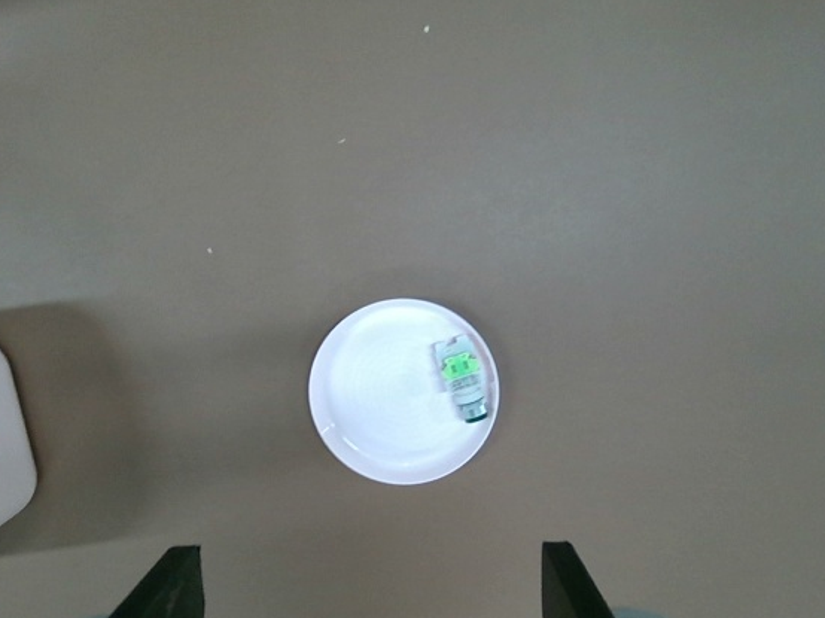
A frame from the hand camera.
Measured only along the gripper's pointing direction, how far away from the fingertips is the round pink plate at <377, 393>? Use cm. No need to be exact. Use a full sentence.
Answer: Depth-wise, along the approach, the round pink plate at <377, 393> lies in front of the fingers by 41 centimeters.
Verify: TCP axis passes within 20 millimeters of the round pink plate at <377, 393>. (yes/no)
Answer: no
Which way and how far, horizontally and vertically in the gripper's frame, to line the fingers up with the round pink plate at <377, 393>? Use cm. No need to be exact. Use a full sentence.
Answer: To line the gripper up with the round pink plate at <377, 393> in its own frame, it should move 2 centimeters to the left and 4 centimeters down.
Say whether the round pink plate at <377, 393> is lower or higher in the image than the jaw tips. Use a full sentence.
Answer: In the image, the round pink plate at <377, 393> appears higher than the jaw tips.
